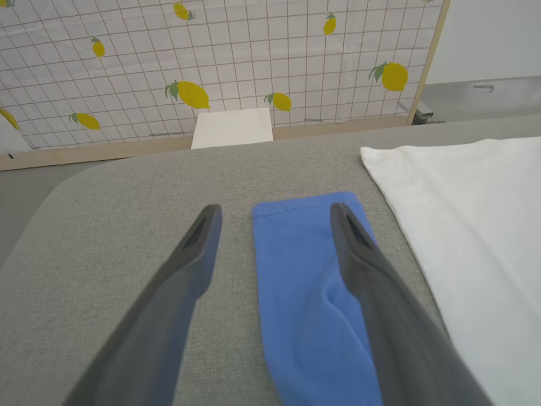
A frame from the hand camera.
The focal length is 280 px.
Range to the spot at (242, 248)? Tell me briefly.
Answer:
Estimated at 24.2 centimeters.
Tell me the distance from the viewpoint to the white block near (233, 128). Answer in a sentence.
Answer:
Its depth is about 76.1 centimeters.
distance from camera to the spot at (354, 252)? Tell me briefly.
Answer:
Roughly 8.3 centimeters.
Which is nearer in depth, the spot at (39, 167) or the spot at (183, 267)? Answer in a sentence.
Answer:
I'd say the spot at (183, 267).
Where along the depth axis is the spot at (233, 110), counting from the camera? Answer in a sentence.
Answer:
Its depth is about 81.8 centimeters.
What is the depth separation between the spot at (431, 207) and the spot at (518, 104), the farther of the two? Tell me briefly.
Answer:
82.1 centimeters farther.
